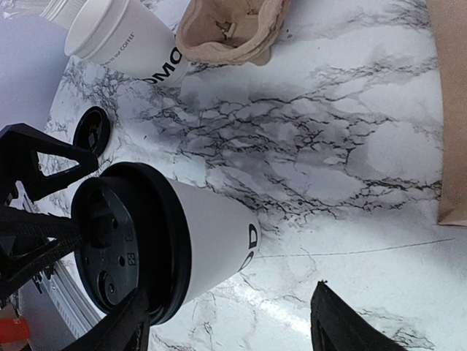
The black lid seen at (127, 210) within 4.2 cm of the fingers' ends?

no

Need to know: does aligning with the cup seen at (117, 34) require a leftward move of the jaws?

yes

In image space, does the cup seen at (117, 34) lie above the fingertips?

Yes.

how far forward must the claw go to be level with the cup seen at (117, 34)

6.4 in forward.

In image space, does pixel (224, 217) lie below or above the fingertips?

Above.

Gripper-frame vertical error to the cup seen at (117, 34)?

4.6 in up.

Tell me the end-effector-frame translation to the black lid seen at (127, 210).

1.7 in left, 1.2 in up, 0.8 in forward.

